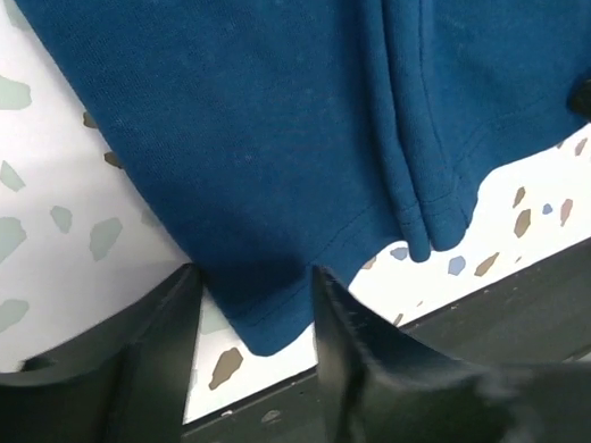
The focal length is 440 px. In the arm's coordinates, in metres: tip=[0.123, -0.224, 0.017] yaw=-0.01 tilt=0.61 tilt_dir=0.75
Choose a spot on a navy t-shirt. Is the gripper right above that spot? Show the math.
Navy t-shirt: pixel (283, 128)
Where the gripper would land: (246, 263)
Offset right in the picture ≈ 0.014 m
Offset up in the picture ≈ 0.046 m
Picture right, in the arm's axes = (cos(yaw), sin(yaw)) = (cos(-0.01), sin(-0.01)) = (1.000, -0.010)
Picture up, in the arm's axes = (-sin(yaw), cos(yaw)) = (0.010, 1.000)
Move = offset right * picture right + offset up * picture up = 0.014 * (1.000, -0.010) + 0.046 * (0.010, 1.000) = (0.014, 0.046) m
New position = tip + move = (0.123, -0.224) + (0.014, 0.046) = (0.137, -0.178) m
Distance to move = sqrt(0.014^2 + 0.046^2) = 0.048 m
Lined up (within 0.02 m)? 0.048 >= 0.02, so no
